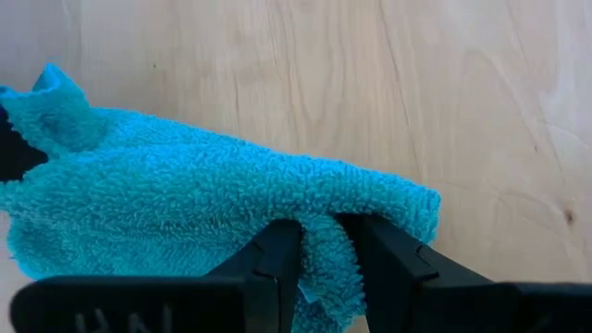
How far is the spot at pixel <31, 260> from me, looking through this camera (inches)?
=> 3.9 inches
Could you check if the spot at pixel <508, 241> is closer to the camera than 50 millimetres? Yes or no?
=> No
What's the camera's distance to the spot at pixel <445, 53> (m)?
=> 0.097 metres
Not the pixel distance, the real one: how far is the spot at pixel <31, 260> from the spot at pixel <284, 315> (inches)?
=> 3.7 inches
